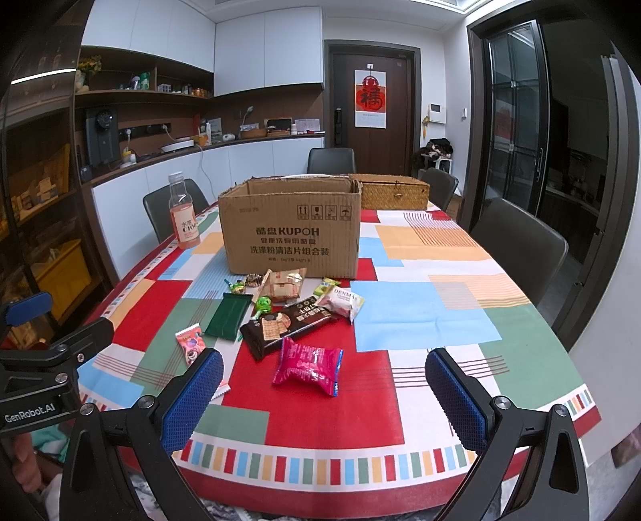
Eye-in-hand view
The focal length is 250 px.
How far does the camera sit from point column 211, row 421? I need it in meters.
Point column 211, row 421 sits about 0.208 meters away.

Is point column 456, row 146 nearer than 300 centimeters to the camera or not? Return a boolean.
True

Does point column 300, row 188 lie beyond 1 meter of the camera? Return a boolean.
False

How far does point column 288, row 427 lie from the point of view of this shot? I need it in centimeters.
Maybe 21.1 centimeters.

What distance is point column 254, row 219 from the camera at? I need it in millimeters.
It's roughly 379 millimeters from the lens.

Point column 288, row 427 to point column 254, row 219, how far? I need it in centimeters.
approx 30.3 centimeters

